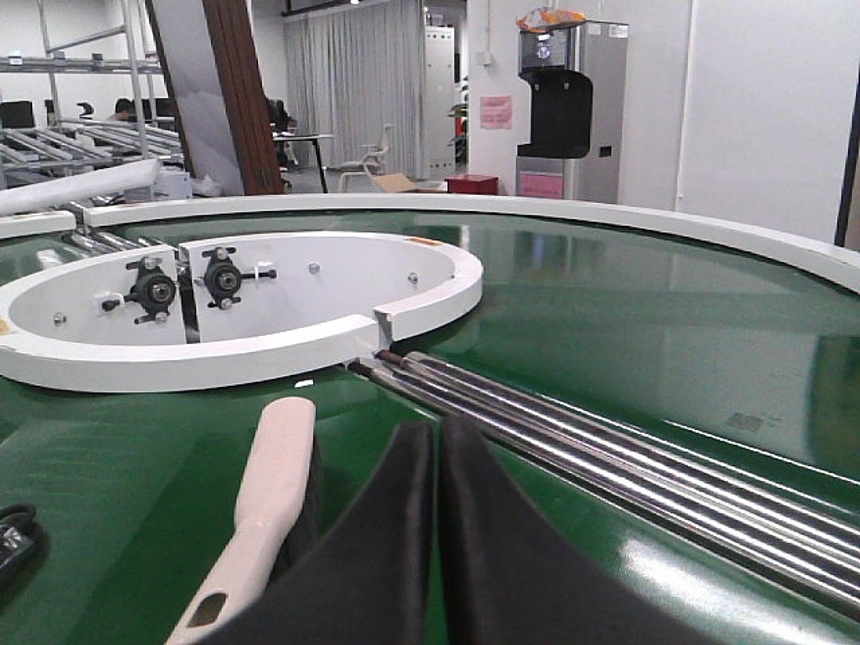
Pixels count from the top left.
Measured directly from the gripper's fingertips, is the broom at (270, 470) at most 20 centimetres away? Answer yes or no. no
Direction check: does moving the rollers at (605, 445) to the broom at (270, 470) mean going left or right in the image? left
